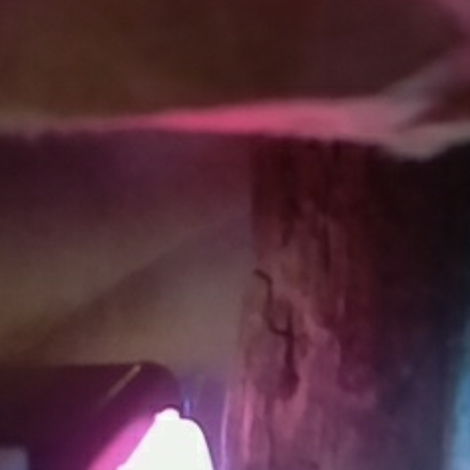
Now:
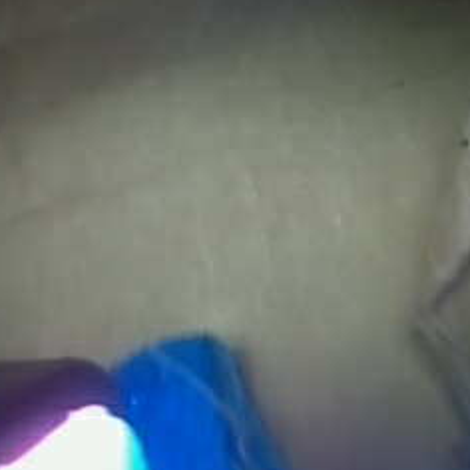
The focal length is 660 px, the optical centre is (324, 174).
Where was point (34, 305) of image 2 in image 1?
out of view
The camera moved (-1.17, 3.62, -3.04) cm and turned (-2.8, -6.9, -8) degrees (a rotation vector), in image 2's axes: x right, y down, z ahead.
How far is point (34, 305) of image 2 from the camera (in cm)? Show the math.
In image 1: out of view, so can't triangulate
Depth by eye ≈ 8.2 cm
